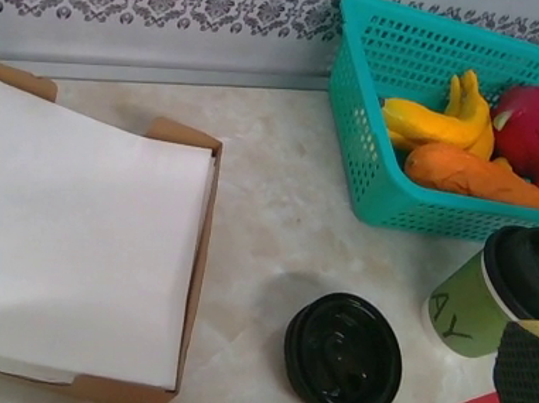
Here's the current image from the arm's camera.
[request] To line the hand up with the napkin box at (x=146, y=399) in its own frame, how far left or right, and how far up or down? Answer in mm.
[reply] left 48 / down 228
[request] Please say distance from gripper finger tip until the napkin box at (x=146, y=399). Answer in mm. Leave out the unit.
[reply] 290
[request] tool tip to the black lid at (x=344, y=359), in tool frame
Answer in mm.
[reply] right 93 / down 264 / forward 239
